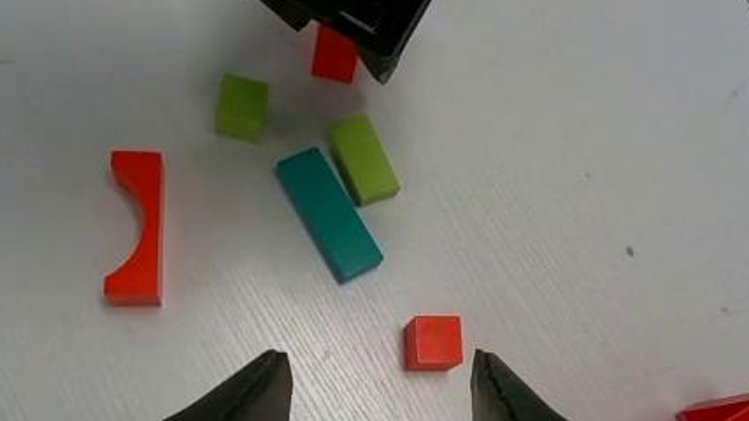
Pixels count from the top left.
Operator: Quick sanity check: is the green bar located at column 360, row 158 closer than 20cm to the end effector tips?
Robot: Nope.
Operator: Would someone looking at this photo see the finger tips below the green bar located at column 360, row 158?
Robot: Yep.
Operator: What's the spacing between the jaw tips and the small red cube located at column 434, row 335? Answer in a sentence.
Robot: Distance is 20.9cm.
